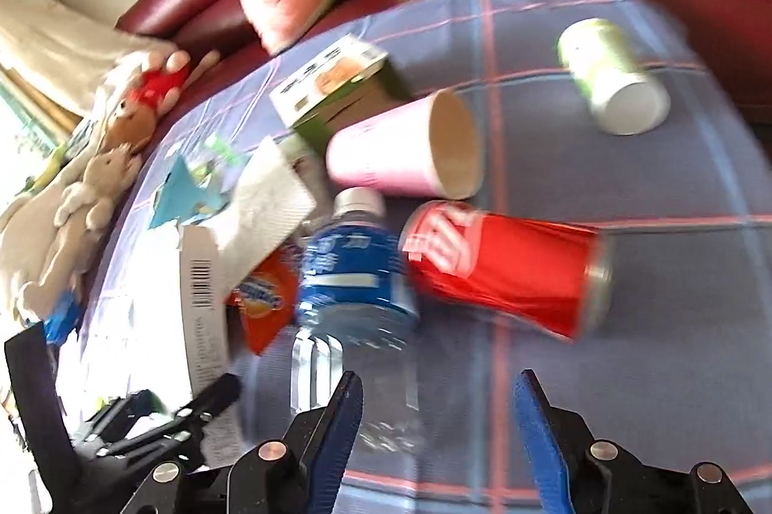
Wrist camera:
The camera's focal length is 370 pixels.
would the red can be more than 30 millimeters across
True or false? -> true
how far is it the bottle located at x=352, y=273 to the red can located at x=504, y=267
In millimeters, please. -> ~75 millimeters
